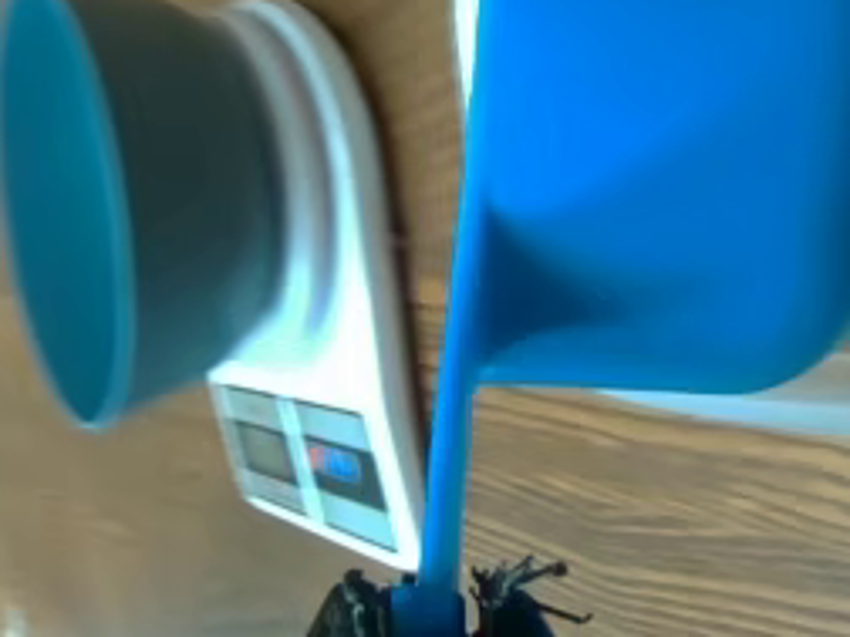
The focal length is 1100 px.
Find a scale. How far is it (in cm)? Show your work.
Position in the image: (312, 392)
Opposite edges: (315, 18), (315, 530)
Apparent span = 530 - 18 = 512 px
Physical span ~ 21.0 cm
Depth = focal length * physical span / apparent span = 1100 * 21.0 / 512 = 45.1 cm
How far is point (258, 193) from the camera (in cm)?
37.1
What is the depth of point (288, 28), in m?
0.402
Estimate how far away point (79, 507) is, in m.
0.850
